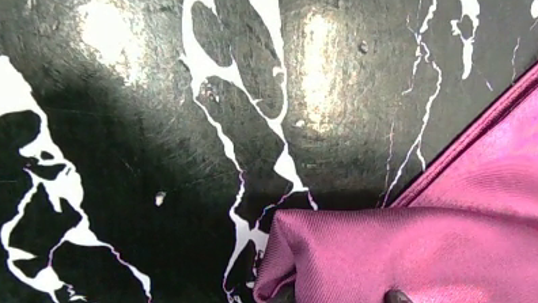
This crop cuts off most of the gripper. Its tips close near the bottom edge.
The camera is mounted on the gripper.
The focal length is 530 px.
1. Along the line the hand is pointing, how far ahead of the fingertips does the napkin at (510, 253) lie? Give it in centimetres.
The napkin at (510, 253) is 2.5 cm ahead.
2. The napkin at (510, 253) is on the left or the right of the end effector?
I'd say right.
